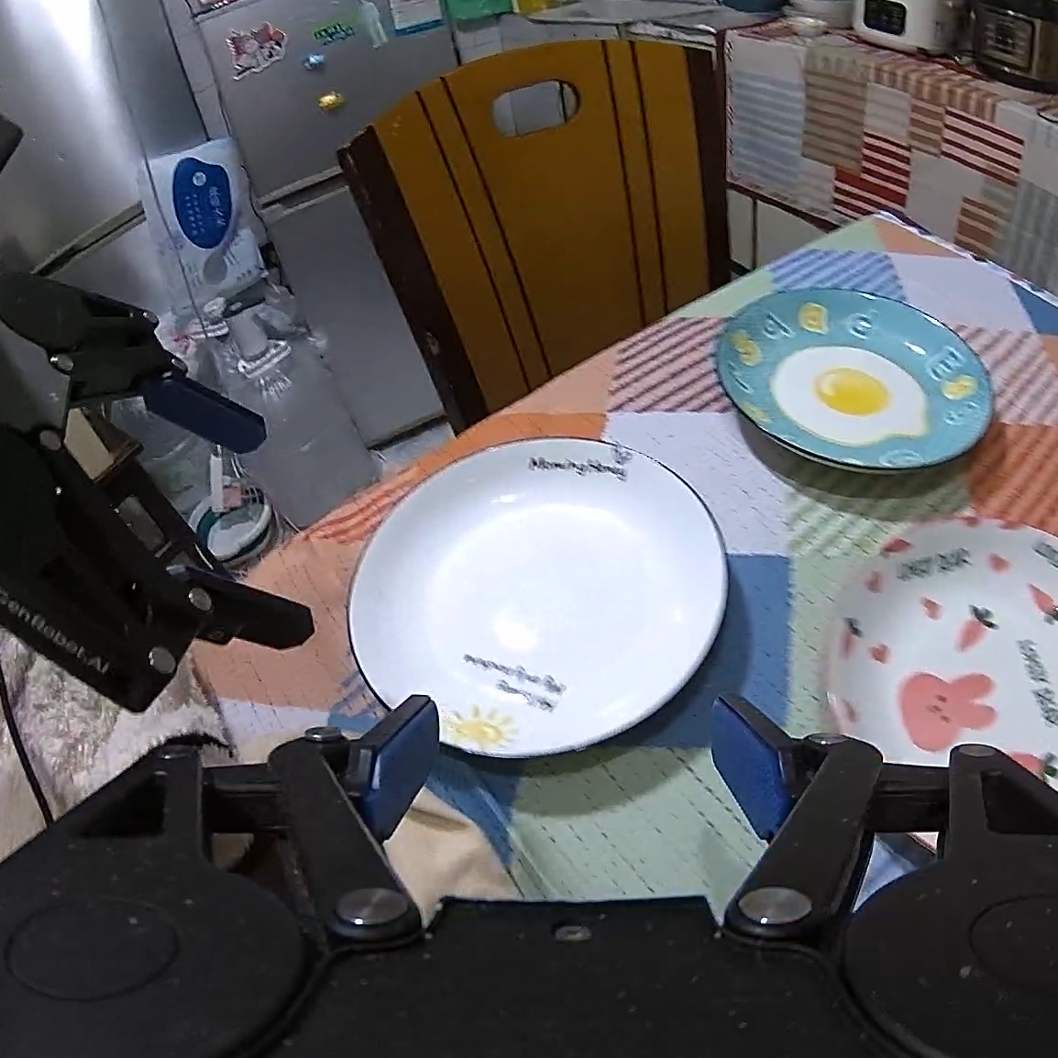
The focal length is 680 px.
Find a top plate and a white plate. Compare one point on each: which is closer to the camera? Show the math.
Top plate: pixel (856, 380), depth ≈ 44.6 cm
White plate: pixel (545, 587), depth ≈ 37.8 cm
Depths: 37.8 < 44.6
Answer: white plate
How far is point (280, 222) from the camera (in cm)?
111.6
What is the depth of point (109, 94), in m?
0.990
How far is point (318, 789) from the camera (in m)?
0.079
